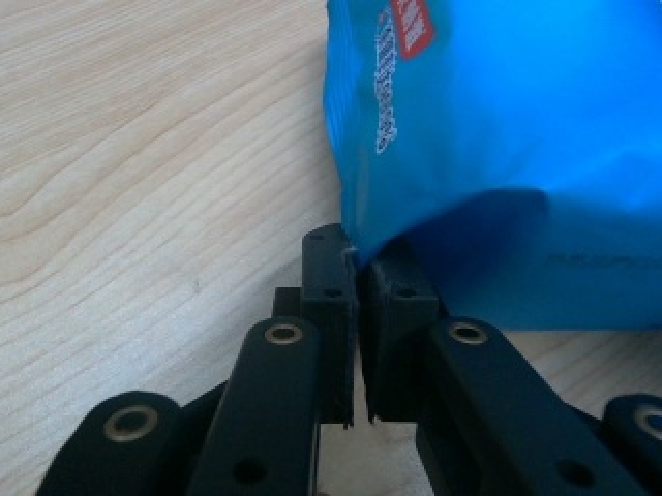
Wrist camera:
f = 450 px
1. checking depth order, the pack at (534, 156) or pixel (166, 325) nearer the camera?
The pack at (534, 156) is the nearer one.
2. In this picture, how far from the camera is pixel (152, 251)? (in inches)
The depth is 5.0 inches.
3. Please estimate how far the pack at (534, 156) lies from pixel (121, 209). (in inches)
Around 4.5 inches, point to point.
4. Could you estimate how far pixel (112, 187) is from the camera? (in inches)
About 5.4 inches.
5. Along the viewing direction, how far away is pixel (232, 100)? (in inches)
Roughly 6.1 inches from the viewpoint.
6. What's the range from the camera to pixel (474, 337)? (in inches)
Estimated at 2.9 inches.
